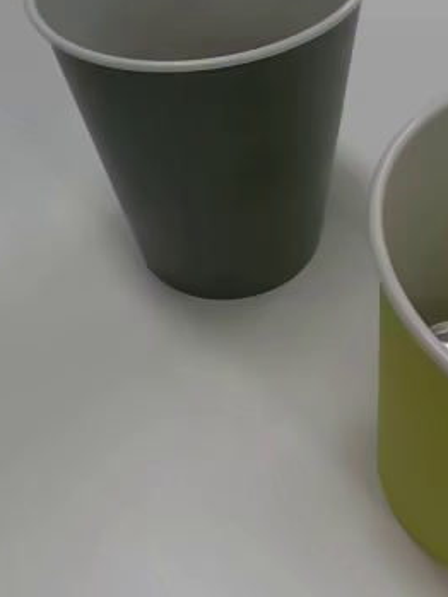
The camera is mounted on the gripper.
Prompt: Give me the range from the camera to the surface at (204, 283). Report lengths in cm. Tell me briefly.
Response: 51.6cm.

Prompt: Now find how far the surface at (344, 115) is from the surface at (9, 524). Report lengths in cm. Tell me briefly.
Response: Estimated: 47.2cm.

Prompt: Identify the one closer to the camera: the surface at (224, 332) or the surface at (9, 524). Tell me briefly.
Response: Looks like the surface at (9, 524).

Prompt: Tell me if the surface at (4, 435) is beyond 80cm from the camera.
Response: no

